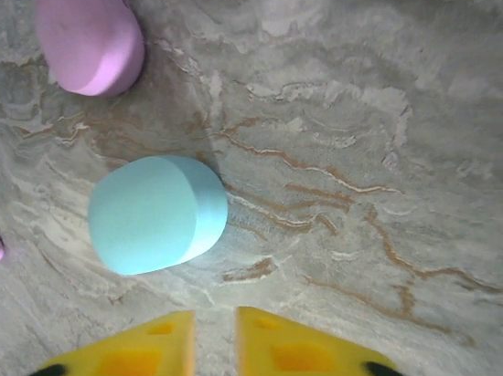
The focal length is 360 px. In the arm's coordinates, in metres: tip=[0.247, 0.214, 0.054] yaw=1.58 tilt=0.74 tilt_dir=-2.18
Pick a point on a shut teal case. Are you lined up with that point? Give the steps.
Shut teal case: at (157, 214)
Going straight down, the gripper lands at: (284, 286)
Gap right in the picture ≈ -0.033 m
Gap up in the picture ≈ 0.027 m
Picture right, in the arm's axes = (cos(yaw), sin(yaw)) = (cos(1.58), sin(1.58)) = (-0.009, 1.000)
Picture up, in the arm's axes = (-sin(yaw), cos(yaw)) = (-1.000, -0.009)
Move = gap right × picture right + gap up × picture up = -0.033 × (-0.009, 1.000) + 0.027 × (-1.000, -0.009) = (-0.027, -0.033) m
Goal = tip + move = (0.247, 0.214) + (-0.027, -0.033) = (0.220, 0.181) m
Distance to move = √((-0.027)² + (-0.033)²) = 0.043 m
Lined up (within 0.02 m)? 0.043 ≥ 0.02, so no
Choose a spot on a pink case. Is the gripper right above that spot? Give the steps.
Pink case: at (90, 34)
Going straight down, the gripper lands at: (284, 286)
Gap right in the picture ≈ -0.063 m
Gap up in the picture ≈ 0.096 m
Picture right, in the arm's axes = (cos(yaw), sin(yaw)) = (cos(1.58), sin(1.58)) = (-0.009, 1.000)
Picture up, in the arm's axes = (-sin(yaw), cos(yaw)) = (-1.000, -0.009)
Move = gap right × picture right + gap up × picture up = -0.063 × (-0.009, 1.000) + 0.096 × (-1.000, -0.009) = (-0.095, -0.064) m
Goal = tip + move = (0.247, 0.214) + (-0.095, -0.064) = (0.152, 0.150) m
Distance to move = √((-0.095)² + (-0.064)²) = 0.115 m
Lined up (within 0.02 m)? 0.115 ≥ 0.02, so no
